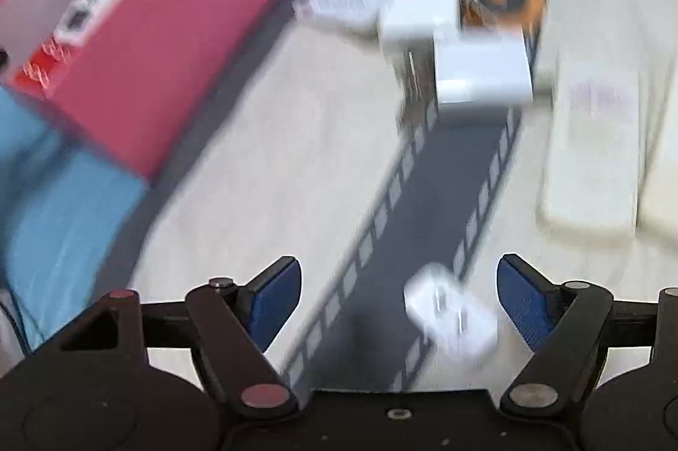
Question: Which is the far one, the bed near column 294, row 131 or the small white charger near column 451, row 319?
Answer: The bed

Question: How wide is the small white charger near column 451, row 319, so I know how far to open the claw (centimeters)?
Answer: 3 centimeters

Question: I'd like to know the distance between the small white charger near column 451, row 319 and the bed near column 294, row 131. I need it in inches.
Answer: 6 inches

